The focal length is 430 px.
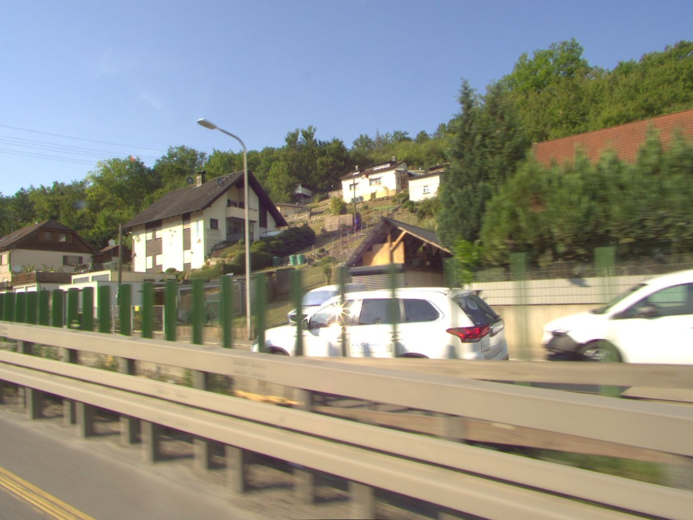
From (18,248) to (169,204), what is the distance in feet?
65.5

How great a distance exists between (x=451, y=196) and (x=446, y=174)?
1.19 m

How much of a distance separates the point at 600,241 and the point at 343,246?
31.5 meters

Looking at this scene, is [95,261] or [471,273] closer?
[471,273]

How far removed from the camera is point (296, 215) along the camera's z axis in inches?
2501

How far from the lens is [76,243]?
55.4 metres

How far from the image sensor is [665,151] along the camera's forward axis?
9.97 m

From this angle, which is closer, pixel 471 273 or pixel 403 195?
pixel 471 273

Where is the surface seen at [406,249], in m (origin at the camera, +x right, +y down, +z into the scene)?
(3.40, -0.55, 24.31)

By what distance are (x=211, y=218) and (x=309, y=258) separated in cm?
1070

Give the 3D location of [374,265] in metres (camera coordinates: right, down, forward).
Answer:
(1.36, 0.26, 20.80)

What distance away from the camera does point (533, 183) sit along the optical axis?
1071 centimetres

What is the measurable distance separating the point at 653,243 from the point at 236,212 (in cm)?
3831

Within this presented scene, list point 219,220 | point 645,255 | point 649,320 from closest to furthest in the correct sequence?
point 649,320 < point 645,255 < point 219,220

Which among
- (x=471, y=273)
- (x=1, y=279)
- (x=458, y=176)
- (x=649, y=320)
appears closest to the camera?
(x=649, y=320)

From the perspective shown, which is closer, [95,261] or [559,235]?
[559,235]

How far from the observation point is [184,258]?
42.2 meters

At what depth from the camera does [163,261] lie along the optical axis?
43997 millimetres

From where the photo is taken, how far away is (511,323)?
226 inches

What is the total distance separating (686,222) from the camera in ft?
29.0

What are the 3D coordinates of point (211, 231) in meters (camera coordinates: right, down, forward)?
(-13.14, -2.67, 41.36)

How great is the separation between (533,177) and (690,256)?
146 inches

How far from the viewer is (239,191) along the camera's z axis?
156ft
